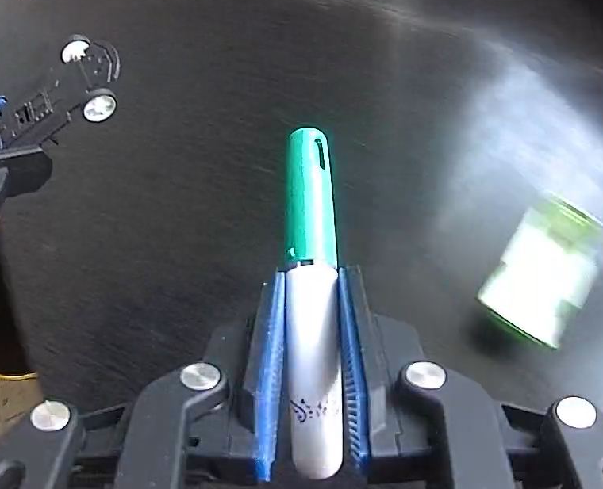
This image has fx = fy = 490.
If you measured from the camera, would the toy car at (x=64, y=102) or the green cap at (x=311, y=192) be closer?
green cap
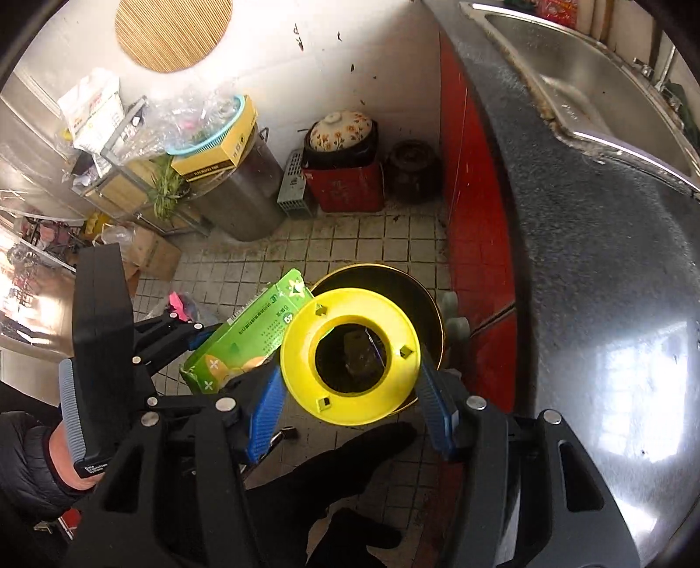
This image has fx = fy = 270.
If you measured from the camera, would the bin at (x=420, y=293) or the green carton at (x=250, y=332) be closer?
green carton
